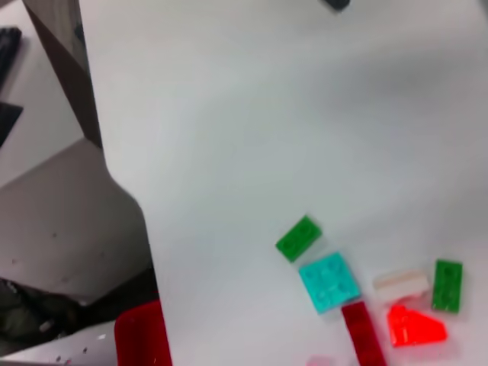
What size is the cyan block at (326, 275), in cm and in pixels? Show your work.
True size: about 3.3 cm
Edges: (319, 259), (340, 305)
Size in pixels = sqrt((340 - 319)^2 + (305 - 259)^2) = 51 px
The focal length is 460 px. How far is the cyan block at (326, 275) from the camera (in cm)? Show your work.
Depth = focal length * true size / size in pixels = 460 * 3.3 / 51 = 29.8 cm
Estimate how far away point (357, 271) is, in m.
0.316
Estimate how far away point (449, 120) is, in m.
0.342
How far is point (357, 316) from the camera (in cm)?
29.7
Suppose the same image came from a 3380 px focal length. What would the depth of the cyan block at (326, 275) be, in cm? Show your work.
Depth = focal length * true size / size in pixels = 3380 * 3.3 / 51 = 218.7 cm
